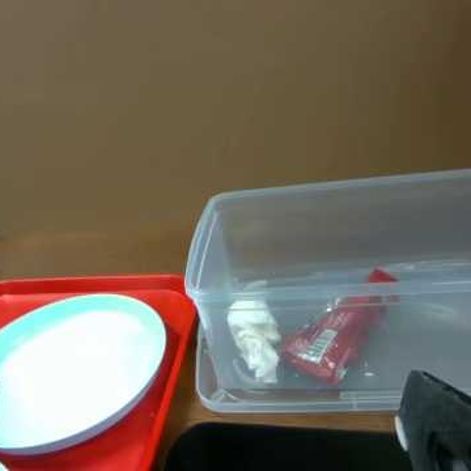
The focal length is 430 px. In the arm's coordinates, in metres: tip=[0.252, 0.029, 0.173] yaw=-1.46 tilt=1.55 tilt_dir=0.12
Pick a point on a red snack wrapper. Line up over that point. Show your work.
Red snack wrapper: at (322, 347)
Going straight down, the gripper lands: below the picture
Gap right in the picture ≈ 0.065 m
Gap up in the picture ≈ 0.155 m
Picture right, in the arm's axes = (cos(yaw), sin(yaw)) = (cos(-1.46), sin(-1.46)) = (0.111, -0.994)
Picture up, in the arm's axes = (-sin(yaw), cos(yaw)) = (0.994, 0.111)
Move = gap right * picture right + gap up * picture up = 0.065 * (0.111, -0.994) + 0.155 * (0.994, 0.111) = (0.161, -0.047) m
Target = tip + move = (0.252, 0.029) + (0.161, -0.047) = (0.413, -0.018) m
Distance to move = sqrt(0.161^2 + (-0.047)^2) = 0.168 m
Lined up already (within 0.02 m)? 0.168 >= 0.02, so no
